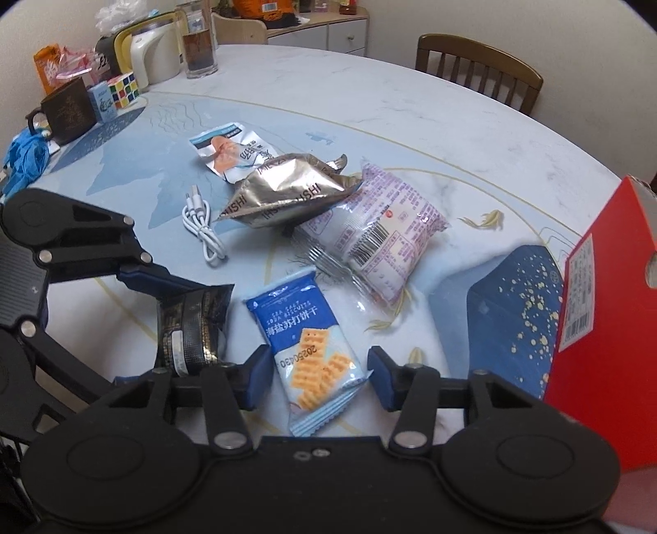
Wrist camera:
* **farthest of the blue cracker packet near (308, 329) and the marbled table near (411, 95):** marbled table
* **measured depth of point (308, 36) (millimetres):** 682
* **viewer distance to point (576, 239) (millimetres):** 235
